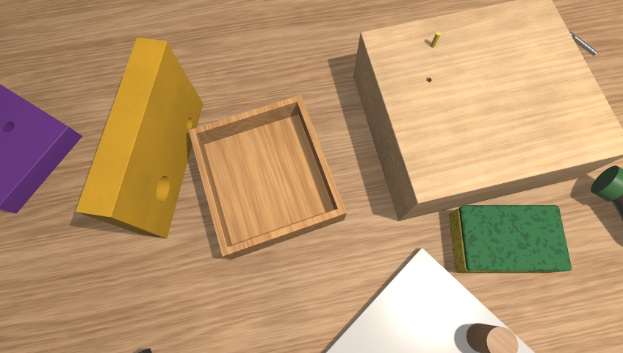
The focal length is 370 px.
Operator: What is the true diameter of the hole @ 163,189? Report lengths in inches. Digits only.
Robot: 1
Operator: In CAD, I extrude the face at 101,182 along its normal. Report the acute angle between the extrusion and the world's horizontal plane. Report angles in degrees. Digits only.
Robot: 90
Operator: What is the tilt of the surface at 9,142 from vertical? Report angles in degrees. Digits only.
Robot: 90
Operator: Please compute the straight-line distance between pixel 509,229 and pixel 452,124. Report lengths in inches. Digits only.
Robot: 4
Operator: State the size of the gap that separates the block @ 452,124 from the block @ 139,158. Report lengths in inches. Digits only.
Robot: 6
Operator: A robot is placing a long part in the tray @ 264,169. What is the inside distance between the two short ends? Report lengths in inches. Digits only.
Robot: 4
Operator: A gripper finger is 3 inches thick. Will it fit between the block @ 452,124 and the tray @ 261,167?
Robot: No.
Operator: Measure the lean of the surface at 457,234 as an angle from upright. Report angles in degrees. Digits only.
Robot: 1
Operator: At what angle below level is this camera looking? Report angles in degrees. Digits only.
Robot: 72
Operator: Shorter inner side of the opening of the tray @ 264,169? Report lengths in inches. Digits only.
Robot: 4
